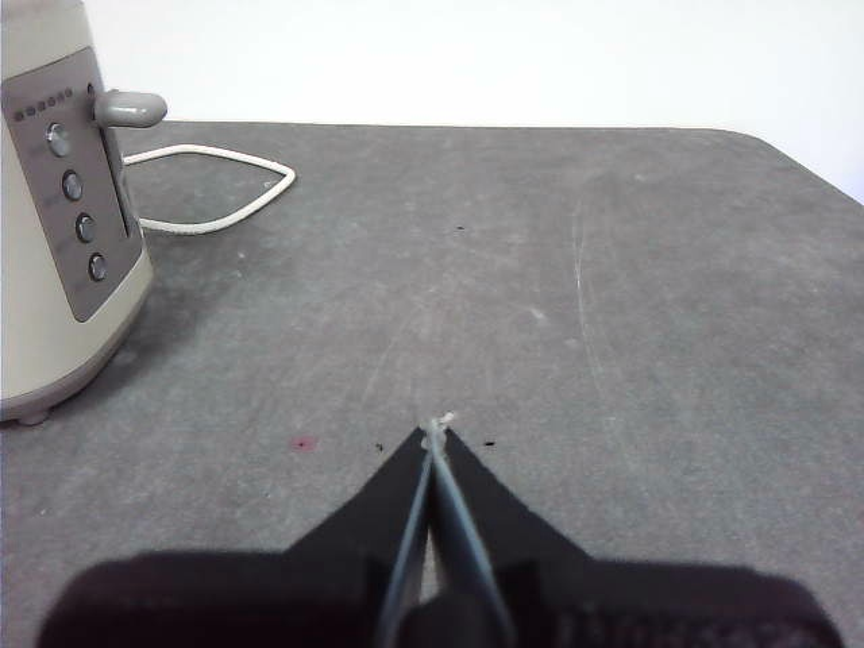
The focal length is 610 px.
Input: What distance lies between the button and the tips of the gripper, in metres? Answer in JSON.
Output: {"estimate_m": 0.233}
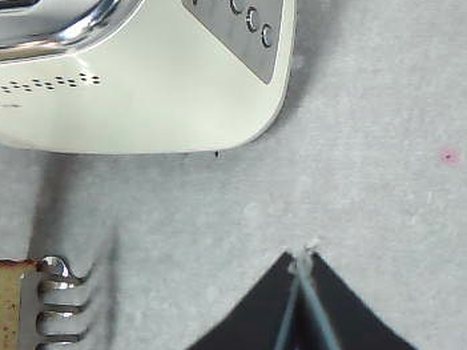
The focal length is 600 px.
Input: What distance lies between the toaster at (128,31) and the tips of the gripper, in metres? Answer in JSON.
Output: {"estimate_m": 0.160}
